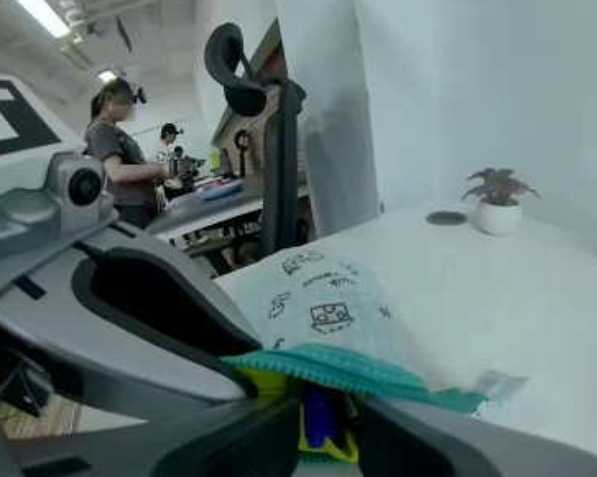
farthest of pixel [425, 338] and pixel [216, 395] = pixel [425, 338]
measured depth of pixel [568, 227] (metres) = 0.282
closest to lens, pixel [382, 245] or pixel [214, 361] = pixel [214, 361]
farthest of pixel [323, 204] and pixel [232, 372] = pixel [323, 204]
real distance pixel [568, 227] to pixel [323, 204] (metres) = 0.649
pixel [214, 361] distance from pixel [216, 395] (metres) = 0.013
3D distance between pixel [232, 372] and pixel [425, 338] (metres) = 0.142
